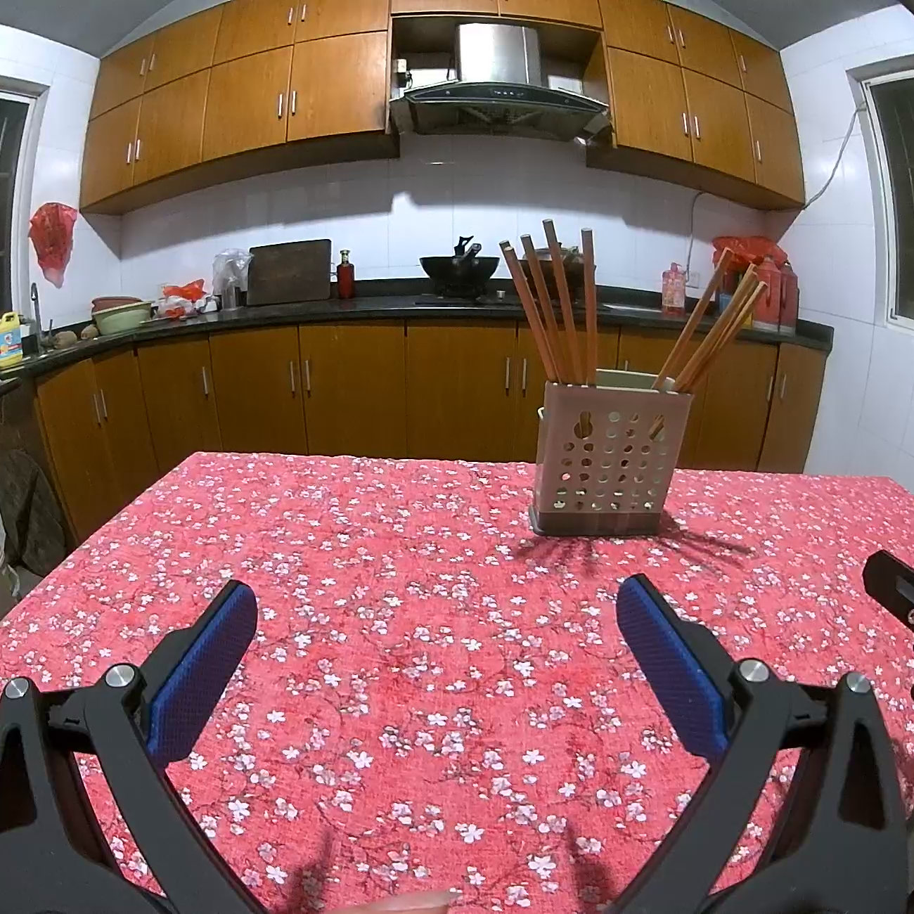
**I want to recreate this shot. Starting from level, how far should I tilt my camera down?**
23 deg

